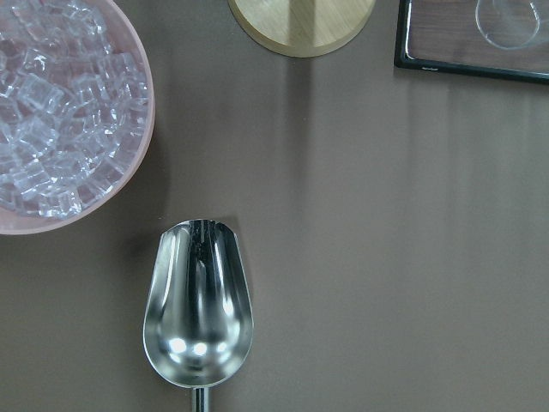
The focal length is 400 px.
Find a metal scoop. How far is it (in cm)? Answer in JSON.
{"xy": [199, 322], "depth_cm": 35.7}
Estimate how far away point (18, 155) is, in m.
0.316
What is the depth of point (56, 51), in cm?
33.2
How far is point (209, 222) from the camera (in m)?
0.379
